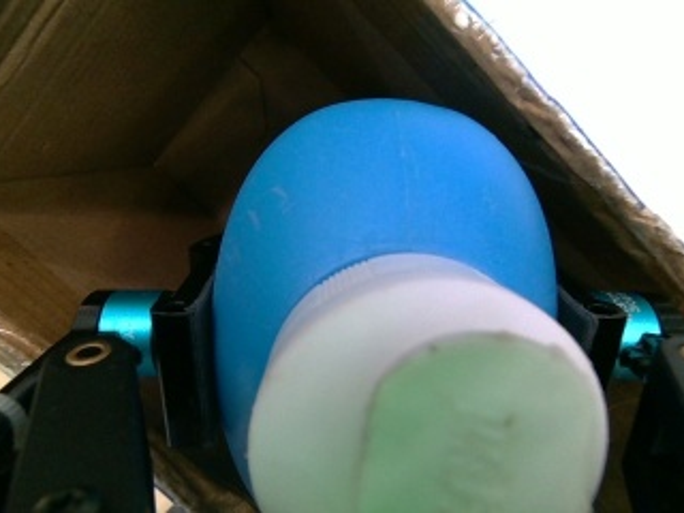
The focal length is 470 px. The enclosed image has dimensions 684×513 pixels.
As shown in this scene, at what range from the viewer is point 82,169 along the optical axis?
0.156 meters

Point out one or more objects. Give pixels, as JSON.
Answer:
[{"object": "blue bottle", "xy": [375, 238]}]

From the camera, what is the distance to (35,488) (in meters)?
0.049

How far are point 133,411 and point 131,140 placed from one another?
14.8 centimetres

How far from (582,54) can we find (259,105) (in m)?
0.159

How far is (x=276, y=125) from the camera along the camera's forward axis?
9.18 inches

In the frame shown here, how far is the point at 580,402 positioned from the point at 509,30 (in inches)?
8.56

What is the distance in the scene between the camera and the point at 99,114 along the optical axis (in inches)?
5.46

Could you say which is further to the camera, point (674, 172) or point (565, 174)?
point (674, 172)

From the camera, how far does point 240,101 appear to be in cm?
23.1

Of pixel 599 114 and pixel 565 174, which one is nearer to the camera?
pixel 565 174

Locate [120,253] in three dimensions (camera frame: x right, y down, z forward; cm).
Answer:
(-6.7, -0.1, 13.7)

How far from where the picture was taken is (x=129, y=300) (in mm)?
81

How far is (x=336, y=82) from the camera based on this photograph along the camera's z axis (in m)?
0.224

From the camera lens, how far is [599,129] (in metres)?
0.235

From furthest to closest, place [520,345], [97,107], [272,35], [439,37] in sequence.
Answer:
[272,35], [97,107], [439,37], [520,345]

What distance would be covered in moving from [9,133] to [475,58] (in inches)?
4.00

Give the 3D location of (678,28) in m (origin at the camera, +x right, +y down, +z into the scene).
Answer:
(0.160, -0.109, 0.226)
